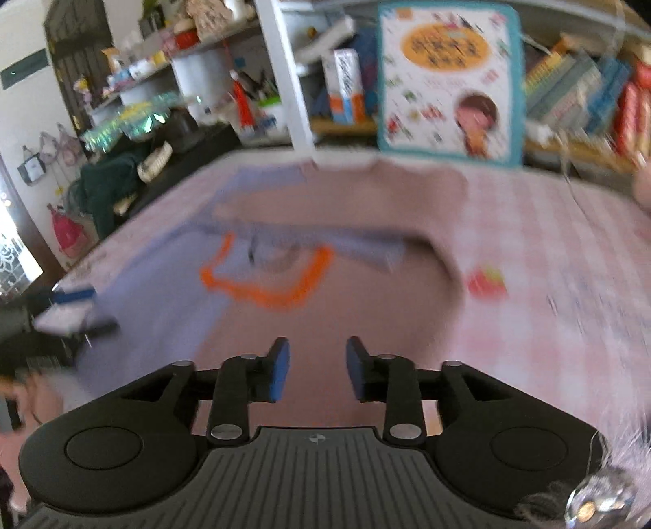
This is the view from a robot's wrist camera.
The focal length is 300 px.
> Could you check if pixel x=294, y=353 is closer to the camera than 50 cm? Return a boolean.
True
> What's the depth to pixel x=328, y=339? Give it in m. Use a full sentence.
Measured from the camera, pixel x=328, y=339 is 0.214 m away.
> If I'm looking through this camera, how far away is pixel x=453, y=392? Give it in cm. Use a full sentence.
The depth of pixel x=453, y=392 is 7.0 cm.
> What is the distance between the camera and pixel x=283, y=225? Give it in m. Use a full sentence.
Looking through the camera, pixel x=283, y=225 is about 0.334 m away.
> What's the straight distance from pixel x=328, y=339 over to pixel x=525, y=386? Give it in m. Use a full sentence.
Measured point to point, pixel x=328, y=339 and pixel x=525, y=386 are 0.145 m apart.
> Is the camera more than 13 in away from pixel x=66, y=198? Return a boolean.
True
